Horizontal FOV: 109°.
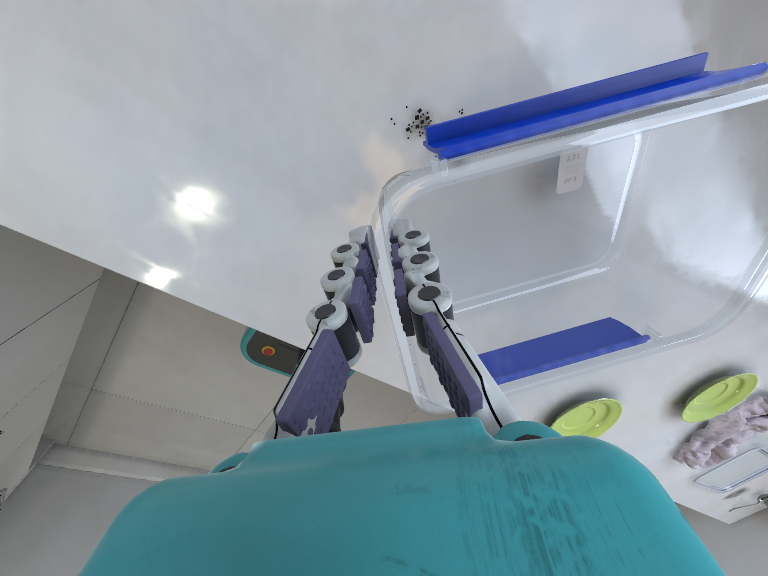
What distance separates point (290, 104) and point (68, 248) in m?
0.205

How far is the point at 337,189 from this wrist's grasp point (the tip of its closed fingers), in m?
0.102

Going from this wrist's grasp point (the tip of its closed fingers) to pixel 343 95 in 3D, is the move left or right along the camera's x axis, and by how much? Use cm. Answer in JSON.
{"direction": "left", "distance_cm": 2.8}

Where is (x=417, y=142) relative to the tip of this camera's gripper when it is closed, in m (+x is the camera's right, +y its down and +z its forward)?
(0.026, -0.095, 0.064)

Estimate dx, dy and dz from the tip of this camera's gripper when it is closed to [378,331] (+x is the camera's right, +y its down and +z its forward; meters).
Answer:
(-0.006, 0.066, 0.155)

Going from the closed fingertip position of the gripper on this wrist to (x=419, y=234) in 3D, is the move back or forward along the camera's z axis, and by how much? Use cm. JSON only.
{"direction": "back", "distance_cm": 1.9}

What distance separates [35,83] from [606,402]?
0.690 m

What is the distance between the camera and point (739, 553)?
106.1 cm

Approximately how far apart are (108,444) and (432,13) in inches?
90.75

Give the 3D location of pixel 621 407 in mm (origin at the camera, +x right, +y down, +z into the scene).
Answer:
(381, 191, 439)

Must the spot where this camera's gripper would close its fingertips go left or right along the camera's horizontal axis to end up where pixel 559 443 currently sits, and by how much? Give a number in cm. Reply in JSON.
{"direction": "right", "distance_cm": 2.5}

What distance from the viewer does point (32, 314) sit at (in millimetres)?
681

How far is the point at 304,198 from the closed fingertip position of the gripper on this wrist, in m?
0.110

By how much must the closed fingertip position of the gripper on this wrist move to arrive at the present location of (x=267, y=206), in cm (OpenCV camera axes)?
(-9.3, -4.7, 7.1)

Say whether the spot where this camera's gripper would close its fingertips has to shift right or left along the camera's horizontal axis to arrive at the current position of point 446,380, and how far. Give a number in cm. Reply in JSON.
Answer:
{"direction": "right", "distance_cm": 1.8}

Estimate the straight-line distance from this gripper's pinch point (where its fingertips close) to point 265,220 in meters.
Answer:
0.128

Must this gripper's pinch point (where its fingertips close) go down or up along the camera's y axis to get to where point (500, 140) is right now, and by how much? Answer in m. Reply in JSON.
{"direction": "up", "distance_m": 0.051}

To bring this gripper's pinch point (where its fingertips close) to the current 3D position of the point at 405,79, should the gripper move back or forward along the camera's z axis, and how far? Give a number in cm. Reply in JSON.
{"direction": "forward", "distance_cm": 4.2}

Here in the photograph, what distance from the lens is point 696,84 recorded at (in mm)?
129

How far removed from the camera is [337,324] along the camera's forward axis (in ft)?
0.305
